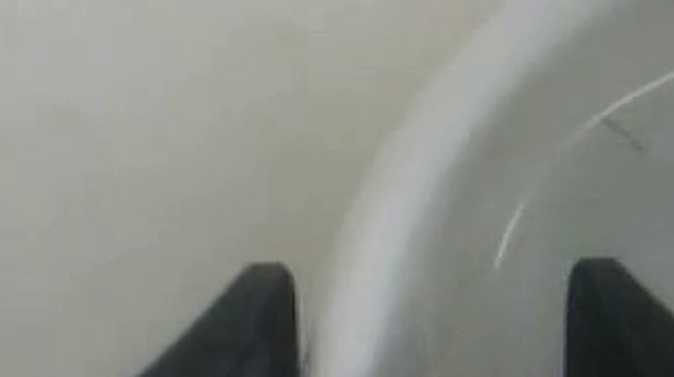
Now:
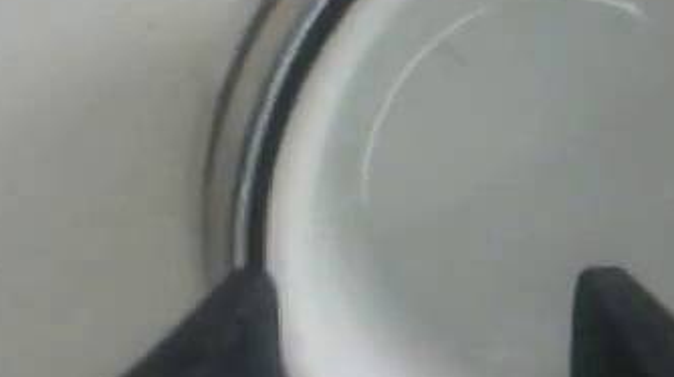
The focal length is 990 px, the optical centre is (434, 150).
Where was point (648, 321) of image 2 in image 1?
on the gripper
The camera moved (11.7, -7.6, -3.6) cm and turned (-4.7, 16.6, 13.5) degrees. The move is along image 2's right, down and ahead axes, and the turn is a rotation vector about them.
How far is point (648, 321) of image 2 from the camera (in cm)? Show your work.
In image 1: it moves with the camera, so can't triangulate
Depth by eye ≈ 10.7 cm
